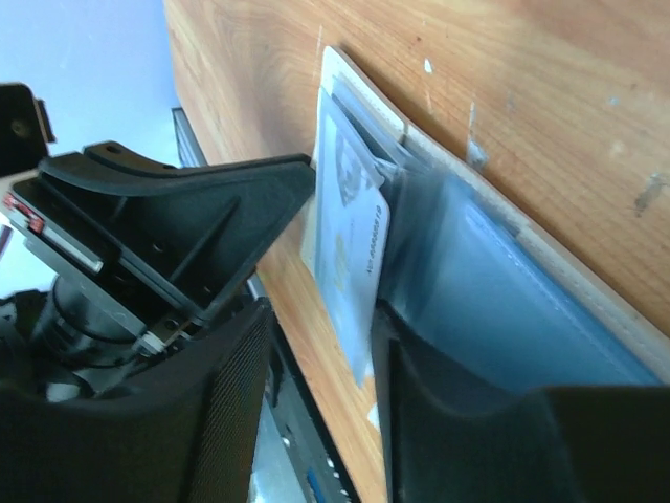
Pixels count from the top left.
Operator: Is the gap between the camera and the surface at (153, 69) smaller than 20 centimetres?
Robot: no
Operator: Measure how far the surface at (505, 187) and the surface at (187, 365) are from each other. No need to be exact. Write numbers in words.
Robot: eight centimetres
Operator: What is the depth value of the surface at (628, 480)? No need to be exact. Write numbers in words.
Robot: three centimetres
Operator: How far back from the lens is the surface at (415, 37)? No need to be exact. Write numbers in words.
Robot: twelve centimetres
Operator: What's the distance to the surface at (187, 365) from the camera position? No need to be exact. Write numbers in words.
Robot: nine centimetres
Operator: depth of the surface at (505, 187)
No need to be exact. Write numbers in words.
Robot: ten centimetres
